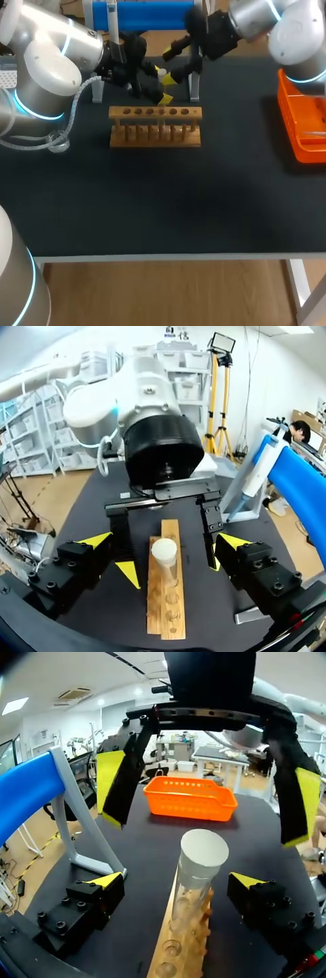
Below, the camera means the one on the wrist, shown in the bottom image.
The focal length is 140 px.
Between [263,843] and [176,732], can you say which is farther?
[176,732]

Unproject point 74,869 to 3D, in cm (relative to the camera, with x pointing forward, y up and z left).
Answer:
(29.3, -13.0, 22.5)

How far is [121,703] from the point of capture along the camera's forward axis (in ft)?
13.984

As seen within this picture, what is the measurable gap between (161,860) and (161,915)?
132mm

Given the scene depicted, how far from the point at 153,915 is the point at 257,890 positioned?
0.713 ft

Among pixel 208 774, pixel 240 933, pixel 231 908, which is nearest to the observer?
pixel 240 933

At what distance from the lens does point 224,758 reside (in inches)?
59.92

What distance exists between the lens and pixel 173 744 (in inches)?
137.83

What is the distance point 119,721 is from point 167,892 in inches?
243.88

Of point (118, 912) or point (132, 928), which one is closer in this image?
point (132, 928)

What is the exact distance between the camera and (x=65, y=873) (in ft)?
0.913

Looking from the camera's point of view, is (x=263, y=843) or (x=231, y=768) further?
(x=231, y=768)

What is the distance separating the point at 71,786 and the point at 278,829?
58.6 cm

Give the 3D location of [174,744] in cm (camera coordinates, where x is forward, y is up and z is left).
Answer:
(343.9, 183.6, -28.0)

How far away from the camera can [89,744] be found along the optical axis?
7.157 feet

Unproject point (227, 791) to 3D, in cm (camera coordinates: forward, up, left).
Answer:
(49.3, 9.2, -23.6)

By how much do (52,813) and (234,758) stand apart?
6.904ft

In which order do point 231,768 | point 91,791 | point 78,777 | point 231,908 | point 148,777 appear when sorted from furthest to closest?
point 231,768
point 148,777
point 91,791
point 78,777
point 231,908

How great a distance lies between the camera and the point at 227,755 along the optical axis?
5.197ft

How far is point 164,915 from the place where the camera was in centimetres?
20.9

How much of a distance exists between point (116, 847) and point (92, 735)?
9.503 ft

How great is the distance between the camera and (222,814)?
42.1 centimetres

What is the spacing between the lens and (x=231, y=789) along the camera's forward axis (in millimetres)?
2628
